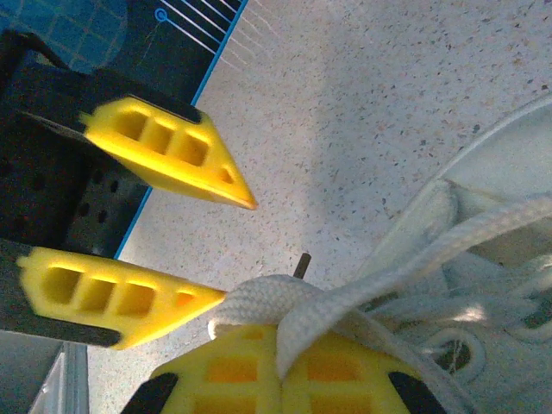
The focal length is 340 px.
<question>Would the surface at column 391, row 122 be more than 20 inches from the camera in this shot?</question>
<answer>no</answer>
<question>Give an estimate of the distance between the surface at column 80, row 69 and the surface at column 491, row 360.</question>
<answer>I'd say 22.6 inches.</answer>
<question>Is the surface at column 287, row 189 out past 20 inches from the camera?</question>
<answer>no</answer>
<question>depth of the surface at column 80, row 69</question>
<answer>About 19.0 inches from the camera.</answer>
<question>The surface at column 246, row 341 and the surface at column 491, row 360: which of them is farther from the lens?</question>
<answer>the surface at column 491, row 360</answer>
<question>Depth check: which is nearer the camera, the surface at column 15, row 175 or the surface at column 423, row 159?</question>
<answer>Going with the surface at column 15, row 175.</answer>
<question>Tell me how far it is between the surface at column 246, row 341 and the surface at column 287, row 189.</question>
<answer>Just about 7.6 inches.</answer>
